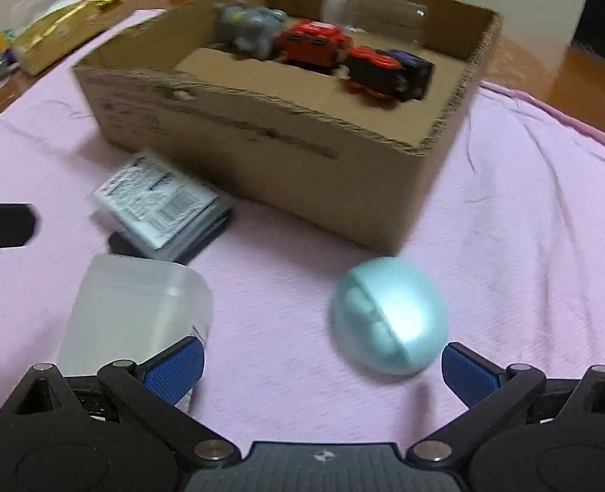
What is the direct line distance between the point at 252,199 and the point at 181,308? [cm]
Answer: 9.6 cm
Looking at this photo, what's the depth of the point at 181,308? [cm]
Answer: 14.7 cm
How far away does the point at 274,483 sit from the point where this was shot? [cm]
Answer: 4.5 cm
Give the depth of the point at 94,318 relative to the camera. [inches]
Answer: 5.7 in
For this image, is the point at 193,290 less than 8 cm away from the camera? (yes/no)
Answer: No
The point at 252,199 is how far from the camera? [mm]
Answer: 223 mm
